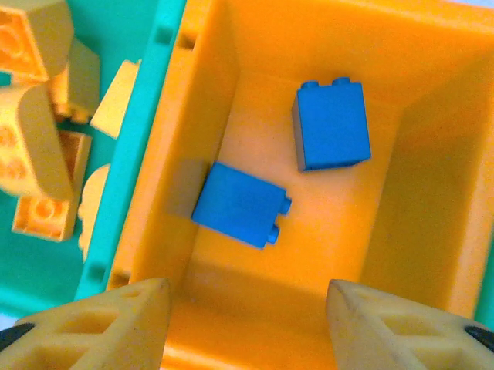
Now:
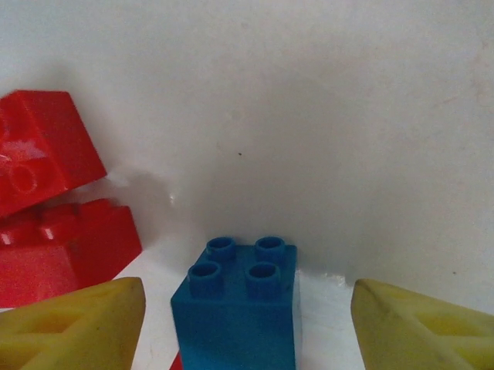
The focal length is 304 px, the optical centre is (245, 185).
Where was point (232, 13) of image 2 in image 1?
out of view
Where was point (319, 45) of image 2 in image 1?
out of view
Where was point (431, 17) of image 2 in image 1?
out of view
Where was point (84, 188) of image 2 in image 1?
out of view
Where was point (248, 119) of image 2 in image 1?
out of view
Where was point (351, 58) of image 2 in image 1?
out of view
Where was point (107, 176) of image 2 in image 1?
out of view
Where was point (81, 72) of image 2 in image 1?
out of view
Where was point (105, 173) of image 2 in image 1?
out of view
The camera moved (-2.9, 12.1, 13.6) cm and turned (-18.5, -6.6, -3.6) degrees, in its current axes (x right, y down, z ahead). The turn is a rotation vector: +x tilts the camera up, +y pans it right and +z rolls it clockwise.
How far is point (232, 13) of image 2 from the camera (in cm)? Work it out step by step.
Same point in image 1: out of view, so can't triangulate
Estimated depth ≈ 8.6 cm
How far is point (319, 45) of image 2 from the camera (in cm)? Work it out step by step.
Same point in image 1: out of view, so can't triangulate
Estimated depth ≈ 8.4 cm
